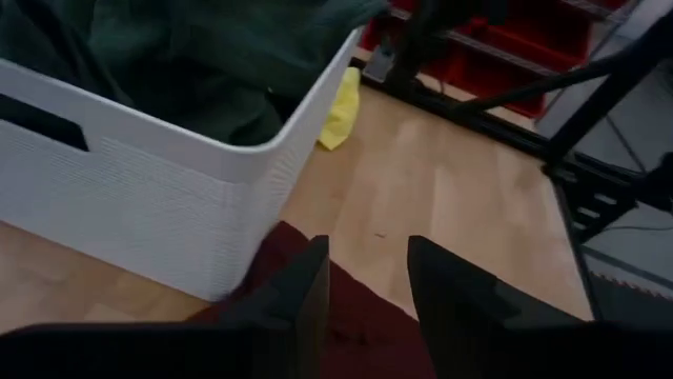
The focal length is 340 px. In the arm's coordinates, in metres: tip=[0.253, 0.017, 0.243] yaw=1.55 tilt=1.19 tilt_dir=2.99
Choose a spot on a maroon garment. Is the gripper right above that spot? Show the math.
Maroon garment: pixel (374, 345)
Going straight down, the gripper lands: below the image
Gap right in the image ≈ 0.102 m
Gap up in the image ≈ 0.079 m
Image right, in the arm's axes = (cos(yaw), sin(yaw)) = (cos(1.55), sin(1.55)) = (0.021, 1.000)
Image up, in the arm's axes = (-sin(yaw), cos(yaw)) = (-1.000, 0.021)
Move = gap right × image right + gap up × image up = 0.102 × (0.021, 1.000) + 0.079 × (-1.000, 0.021) = (-0.077, 0.104) m
Target = tip + move = (0.253, 0.017) + (-0.077, 0.104) = (0.176, 0.121) m
Length of the move = √((-0.077)² + 0.104²) = 0.129 m
Lined up (within 0.02 m)? 0.129 ≥ 0.02, so no
